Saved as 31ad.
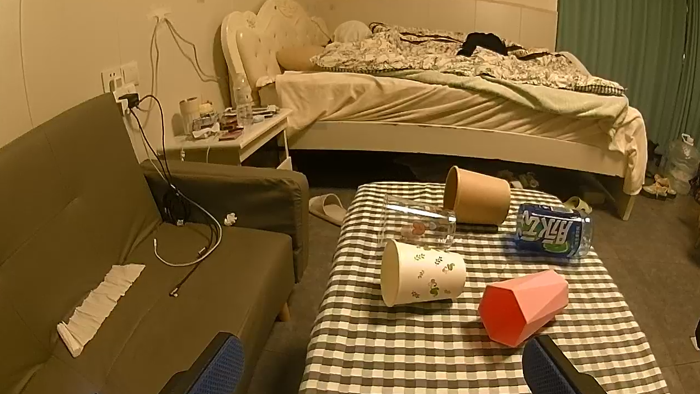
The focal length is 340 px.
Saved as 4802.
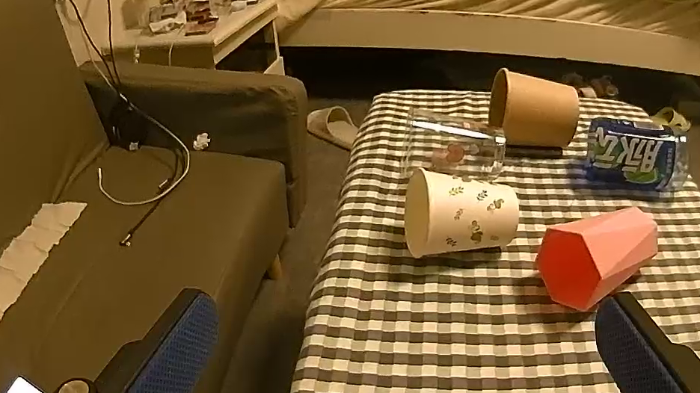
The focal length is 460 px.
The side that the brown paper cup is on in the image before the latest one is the right.
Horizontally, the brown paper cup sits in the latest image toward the right.
